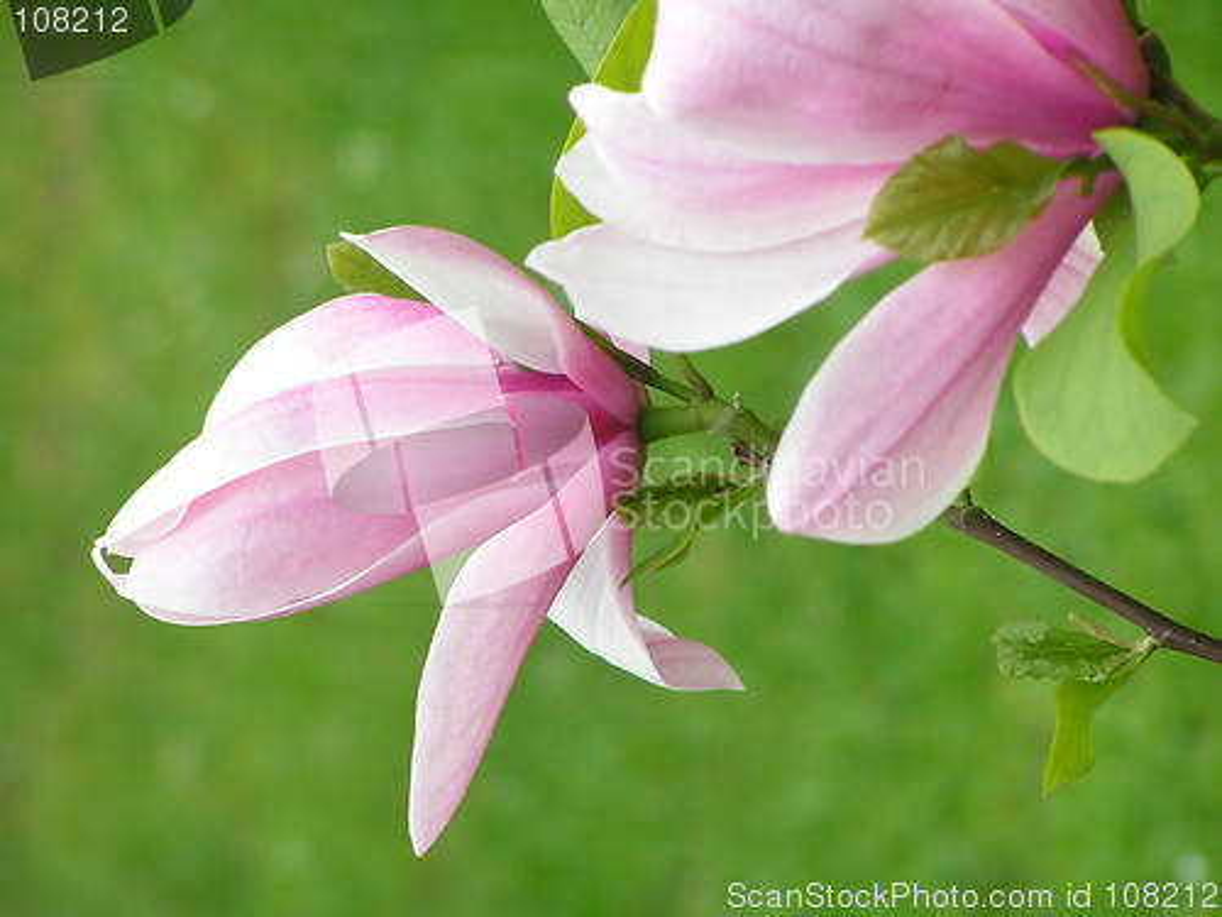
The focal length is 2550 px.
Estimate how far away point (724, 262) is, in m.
0.377
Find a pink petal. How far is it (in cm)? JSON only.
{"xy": [338, 497], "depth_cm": 41.7}
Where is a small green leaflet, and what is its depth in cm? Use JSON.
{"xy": [1101, 331], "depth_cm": 36.2}
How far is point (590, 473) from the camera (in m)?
0.437
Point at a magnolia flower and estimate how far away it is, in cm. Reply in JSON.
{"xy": [414, 492], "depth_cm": 42.3}
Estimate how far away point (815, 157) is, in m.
0.361
